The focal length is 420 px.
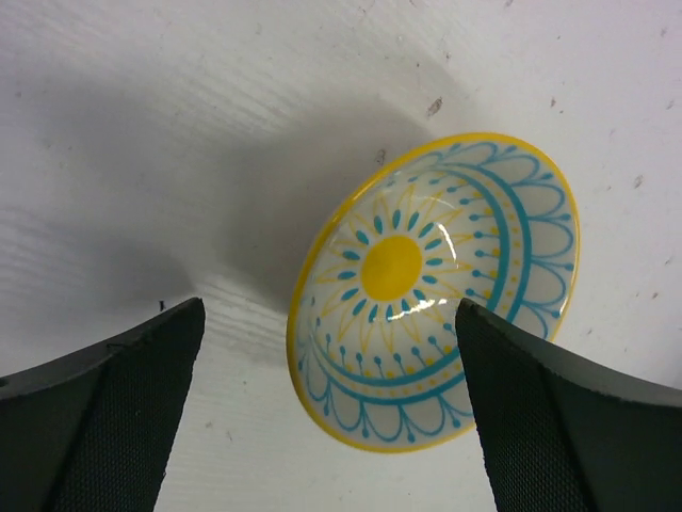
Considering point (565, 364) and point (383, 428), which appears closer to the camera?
point (565, 364)

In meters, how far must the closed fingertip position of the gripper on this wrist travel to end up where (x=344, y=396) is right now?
0.028

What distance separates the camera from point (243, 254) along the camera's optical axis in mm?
162

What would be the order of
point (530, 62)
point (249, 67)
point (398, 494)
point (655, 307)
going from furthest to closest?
point (655, 307) → point (398, 494) → point (530, 62) → point (249, 67)

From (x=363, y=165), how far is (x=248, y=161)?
0.154 ft

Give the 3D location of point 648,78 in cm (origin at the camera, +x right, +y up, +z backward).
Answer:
(16.5, 9.9, -22.6)

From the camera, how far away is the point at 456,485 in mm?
282

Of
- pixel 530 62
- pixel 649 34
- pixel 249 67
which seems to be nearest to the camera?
pixel 249 67

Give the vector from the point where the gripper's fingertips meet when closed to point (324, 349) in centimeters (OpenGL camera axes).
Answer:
(-0.1, -1.1, -1.4)

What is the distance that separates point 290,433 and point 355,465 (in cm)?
5.2

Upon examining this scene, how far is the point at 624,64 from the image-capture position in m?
0.215

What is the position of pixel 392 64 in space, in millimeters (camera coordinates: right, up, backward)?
(17, 76, -161)

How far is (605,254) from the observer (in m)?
0.264

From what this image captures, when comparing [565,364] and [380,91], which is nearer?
[565,364]

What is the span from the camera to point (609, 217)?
0.253 metres

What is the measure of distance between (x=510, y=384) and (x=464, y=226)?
85mm

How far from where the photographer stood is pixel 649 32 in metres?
0.214

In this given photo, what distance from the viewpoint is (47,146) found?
12.5cm

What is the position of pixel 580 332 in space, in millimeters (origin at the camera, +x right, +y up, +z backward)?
(159, -50, -282)

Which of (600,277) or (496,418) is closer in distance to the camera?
(496,418)

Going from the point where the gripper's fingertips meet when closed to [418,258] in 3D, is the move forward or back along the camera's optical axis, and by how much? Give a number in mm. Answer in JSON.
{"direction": "forward", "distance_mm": 32}

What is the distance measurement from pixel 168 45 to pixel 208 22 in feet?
0.047

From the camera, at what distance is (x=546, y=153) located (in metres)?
0.211

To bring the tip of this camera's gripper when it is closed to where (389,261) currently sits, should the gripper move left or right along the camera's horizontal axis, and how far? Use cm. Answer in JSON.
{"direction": "right", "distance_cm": 2.6}

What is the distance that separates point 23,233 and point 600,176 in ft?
0.893

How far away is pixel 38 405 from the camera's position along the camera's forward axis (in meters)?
0.070

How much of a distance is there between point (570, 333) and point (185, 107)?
26.7 centimetres
